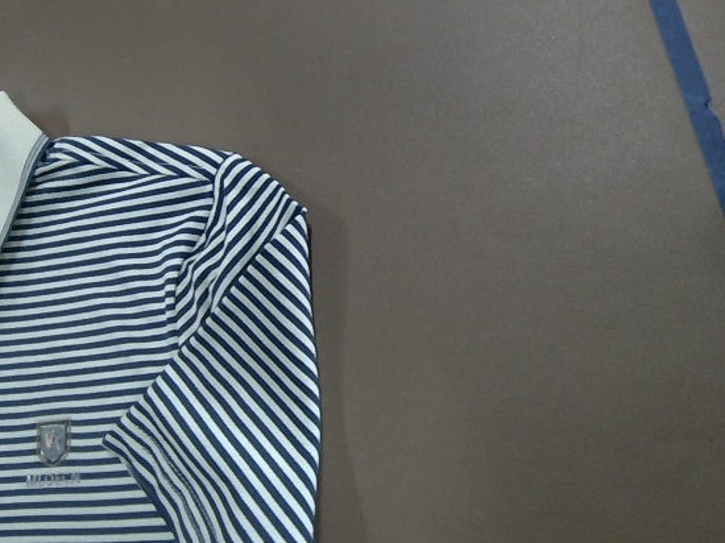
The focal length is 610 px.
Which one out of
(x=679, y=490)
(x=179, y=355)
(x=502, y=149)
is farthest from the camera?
(x=179, y=355)

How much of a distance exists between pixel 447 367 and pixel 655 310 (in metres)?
0.084

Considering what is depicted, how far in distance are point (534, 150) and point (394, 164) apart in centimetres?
6.2

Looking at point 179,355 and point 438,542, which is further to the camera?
point 179,355

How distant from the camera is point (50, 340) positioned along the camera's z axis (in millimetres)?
317

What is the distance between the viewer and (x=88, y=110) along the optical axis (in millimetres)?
343

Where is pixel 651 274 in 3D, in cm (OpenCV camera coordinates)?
(11.3, 0.1, 23.5)

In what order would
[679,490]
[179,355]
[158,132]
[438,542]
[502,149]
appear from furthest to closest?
[158,132] > [179,355] > [502,149] > [438,542] > [679,490]

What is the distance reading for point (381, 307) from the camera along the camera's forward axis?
0.881 feet

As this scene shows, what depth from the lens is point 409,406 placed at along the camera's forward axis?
0.841 ft

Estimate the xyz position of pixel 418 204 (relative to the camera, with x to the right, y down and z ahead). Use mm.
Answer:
(25, -30, 271)

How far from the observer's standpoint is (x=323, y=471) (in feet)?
0.863

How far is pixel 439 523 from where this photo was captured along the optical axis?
24.4cm

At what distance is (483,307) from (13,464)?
9.63 inches

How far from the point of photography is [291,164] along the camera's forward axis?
0.296 metres

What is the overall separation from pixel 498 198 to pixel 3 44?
0.318 metres

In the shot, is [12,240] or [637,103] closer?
[637,103]

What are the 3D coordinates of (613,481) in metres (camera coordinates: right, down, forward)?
(0.093, 0.078, 0.226)

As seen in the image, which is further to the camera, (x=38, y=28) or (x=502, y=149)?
(x=38, y=28)

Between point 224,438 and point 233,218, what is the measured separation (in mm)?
99

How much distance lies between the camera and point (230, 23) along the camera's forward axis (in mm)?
323

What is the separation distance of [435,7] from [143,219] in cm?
17.9

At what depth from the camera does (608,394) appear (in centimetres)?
23.2
